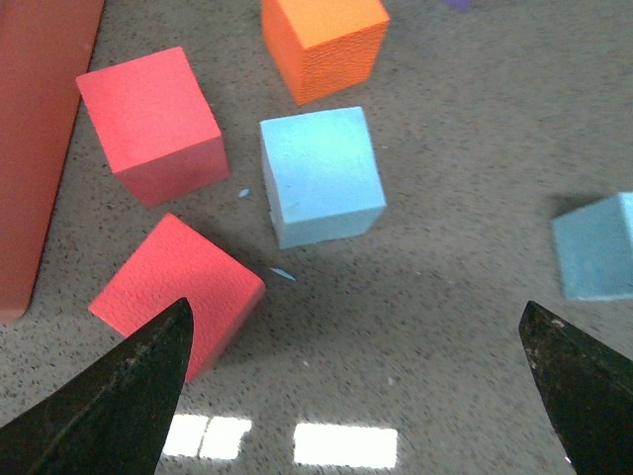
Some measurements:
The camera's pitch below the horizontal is 73°.
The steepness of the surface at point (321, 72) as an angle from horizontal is 90°.
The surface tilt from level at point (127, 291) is 2°.
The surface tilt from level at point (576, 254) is 90°.
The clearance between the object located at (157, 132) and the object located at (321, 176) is 2.1 centimetres.
